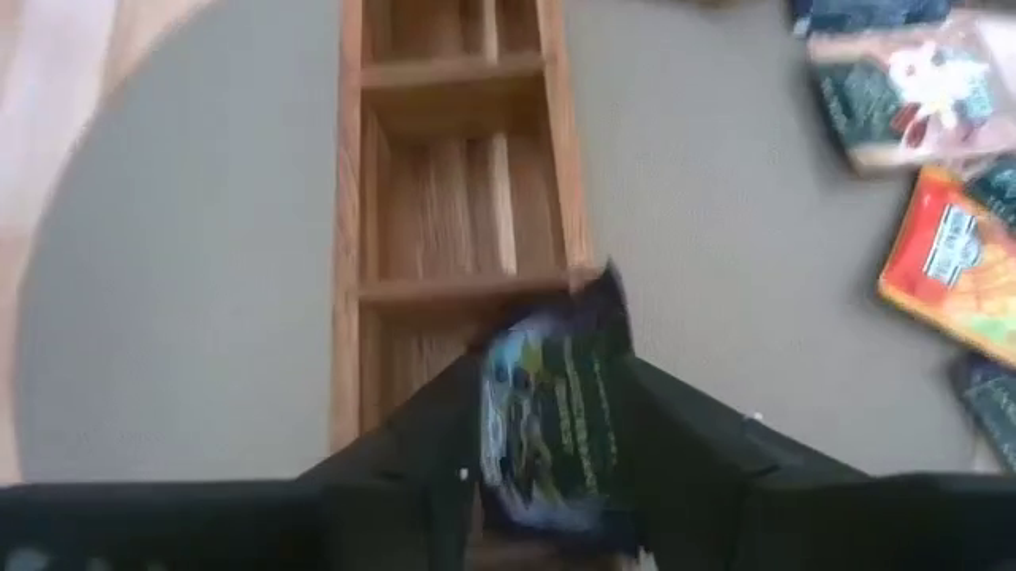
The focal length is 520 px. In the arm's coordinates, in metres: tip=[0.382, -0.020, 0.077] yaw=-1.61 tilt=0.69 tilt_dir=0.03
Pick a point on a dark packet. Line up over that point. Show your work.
Dark packet: pixel (554, 414)
Where the gripper would land: (550, 391)
Error right in the image: about 0.001 m
Error up in the image: about -0.006 m
Image right, in the arm's axes = (cos(yaw), sin(yaw)) = (cos(-1.61), sin(-1.61)) = (-0.039, -0.999)
Image up, in the arm's axes = (-sin(yaw), cos(yaw)) = (0.999, -0.039)
Move = error right * image right + error up * image up = 0.001 * (-0.039, -0.999) + (-0.006) * (0.999, -0.039) = (-0.006, -0.001) m
Goal = tip + move = (0.382, -0.020) + (-0.006, -0.001) = (0.376, -0.021) m
Length of the move = sqrt((-0.006)^2 + (-0.001)^2) = 0.006 m
Lined up already (within 0.02 m)? 0.006 < 0.02, so yes
